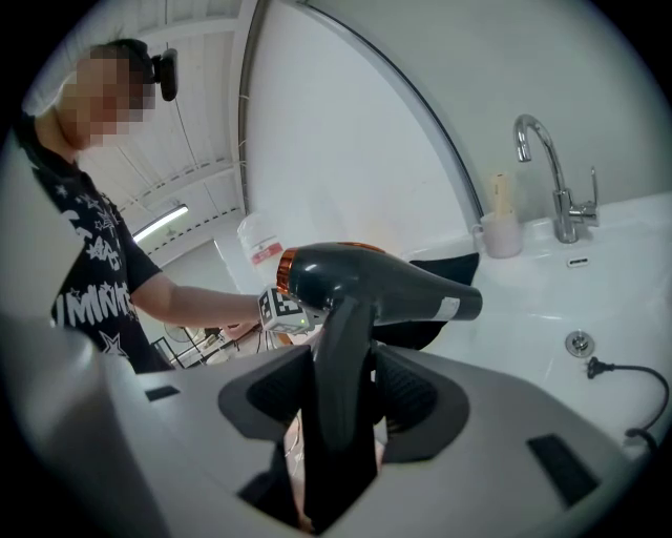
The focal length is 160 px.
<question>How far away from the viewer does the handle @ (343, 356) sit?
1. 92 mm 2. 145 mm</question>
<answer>1.</answer>
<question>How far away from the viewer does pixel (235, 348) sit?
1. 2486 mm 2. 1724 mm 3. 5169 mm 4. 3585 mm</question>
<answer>1.</answer>
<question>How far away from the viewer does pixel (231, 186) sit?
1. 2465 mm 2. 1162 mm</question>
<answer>1.</answer>
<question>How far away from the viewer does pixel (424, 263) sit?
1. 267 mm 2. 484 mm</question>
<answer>2.</answer>
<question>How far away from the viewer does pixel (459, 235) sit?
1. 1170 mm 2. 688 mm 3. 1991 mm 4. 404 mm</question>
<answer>4.</answer>
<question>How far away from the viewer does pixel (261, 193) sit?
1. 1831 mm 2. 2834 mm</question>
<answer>1.</answer>
